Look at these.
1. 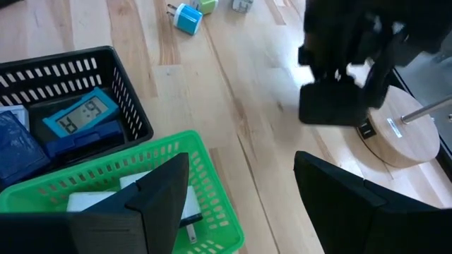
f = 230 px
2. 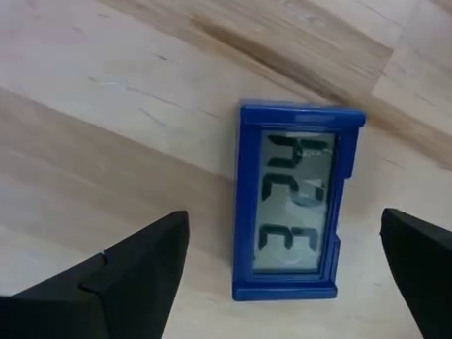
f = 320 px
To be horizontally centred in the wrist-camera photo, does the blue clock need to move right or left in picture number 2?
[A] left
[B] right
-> [A] left
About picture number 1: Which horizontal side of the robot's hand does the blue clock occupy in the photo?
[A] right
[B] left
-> [B] left
